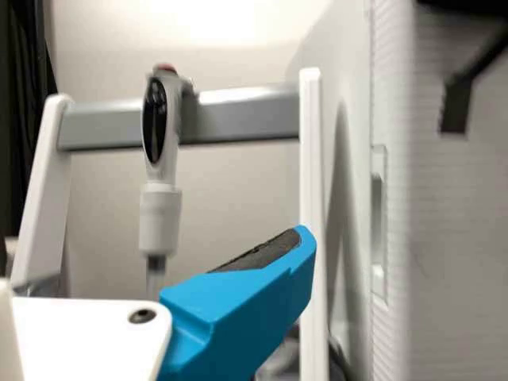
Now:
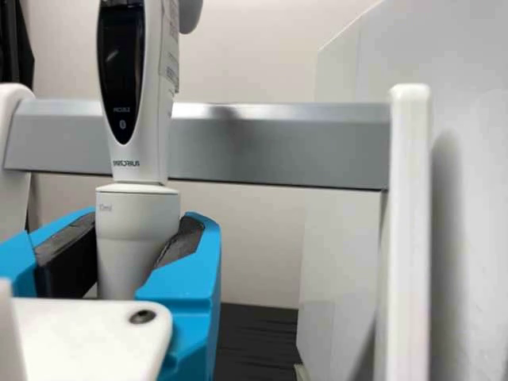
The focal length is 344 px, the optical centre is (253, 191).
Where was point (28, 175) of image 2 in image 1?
[71, 154]
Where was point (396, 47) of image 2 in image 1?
[319, 54]
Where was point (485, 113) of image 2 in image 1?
[353, 81]
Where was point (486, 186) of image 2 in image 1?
[356, 124]
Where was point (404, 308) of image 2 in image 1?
[309, 201]
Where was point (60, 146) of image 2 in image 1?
[94, 130]
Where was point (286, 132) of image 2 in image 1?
[237, 106]
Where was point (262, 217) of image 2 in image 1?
[262, 223]
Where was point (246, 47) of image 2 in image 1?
[239, 77]
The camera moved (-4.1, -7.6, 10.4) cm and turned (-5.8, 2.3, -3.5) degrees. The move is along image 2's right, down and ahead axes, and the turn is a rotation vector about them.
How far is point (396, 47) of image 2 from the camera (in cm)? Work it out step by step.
Same point in image 1: (319, 54)
Lens distortion: small
Corrected for the turn = (319, 54) rotated by (5.8, -2.3, 3.5) degrees = (317, 17)
Shift in x = 317 - 396 = -79 px
Pixels from centre = 317 - 253 = 64 px
Depth = (focal length * move right - pixels from centre * move ahead) / shift = (344 * (-4.1) - 64 * 10.4) / (-79) = (-1410.4 - 665.6) / (-79) = -2076 / (-79) = 26.3 cm
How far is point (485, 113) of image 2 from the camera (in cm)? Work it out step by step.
Same point in image 1: (353, 81)
Lens distortion: small
Corrected for the turn = (353, 81) rotated by (5.8, -2.3, 3.5) degrees = (349, 49)
Shift in x = 349 - 485 = -136 px
Pixels from centre = 349 - 253 = 96 px
Depth = (focal length * move right - pixels from centre * move ahead) / shift = (344 * (-4.1) - 96 * 10.4) / (-136) = (-1410.4 - 998.4) / (-136) = -2408.8 / (-136) = 17.7 cm
